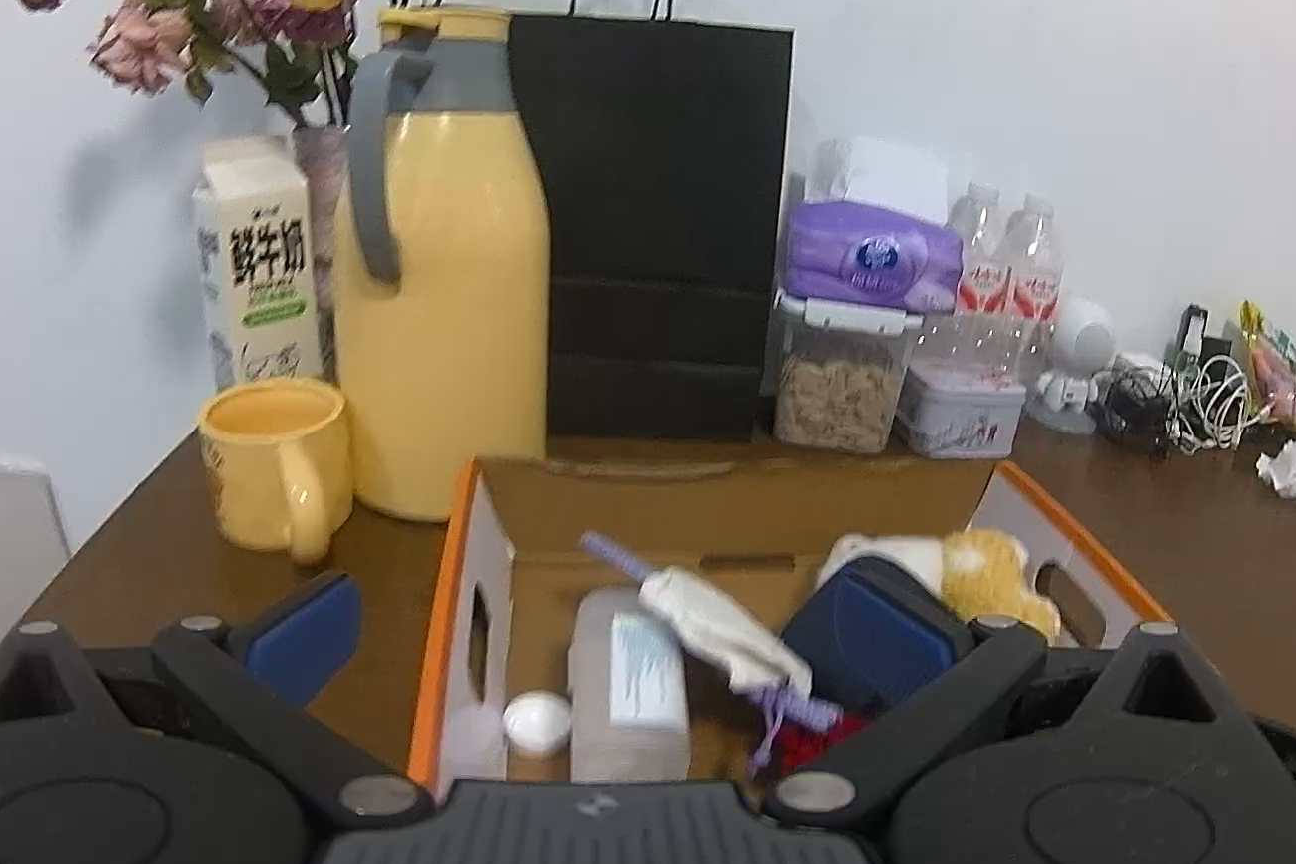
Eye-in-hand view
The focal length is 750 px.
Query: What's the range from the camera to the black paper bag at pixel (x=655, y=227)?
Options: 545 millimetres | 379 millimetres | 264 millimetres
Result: 545 millimetres
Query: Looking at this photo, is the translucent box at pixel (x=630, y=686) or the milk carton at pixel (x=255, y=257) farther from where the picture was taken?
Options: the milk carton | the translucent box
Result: the milk carton
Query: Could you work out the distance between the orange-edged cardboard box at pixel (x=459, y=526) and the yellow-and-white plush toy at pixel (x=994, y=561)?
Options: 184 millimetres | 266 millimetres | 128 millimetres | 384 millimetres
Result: 266 millimetres
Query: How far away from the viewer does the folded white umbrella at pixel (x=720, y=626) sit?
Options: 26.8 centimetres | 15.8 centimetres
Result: 26.8 centimetres
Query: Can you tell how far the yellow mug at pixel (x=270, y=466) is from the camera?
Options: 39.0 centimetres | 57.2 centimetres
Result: 39.0 centimetres
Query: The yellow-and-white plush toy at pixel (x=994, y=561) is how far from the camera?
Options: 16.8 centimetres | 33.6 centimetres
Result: 33.6 centimetres
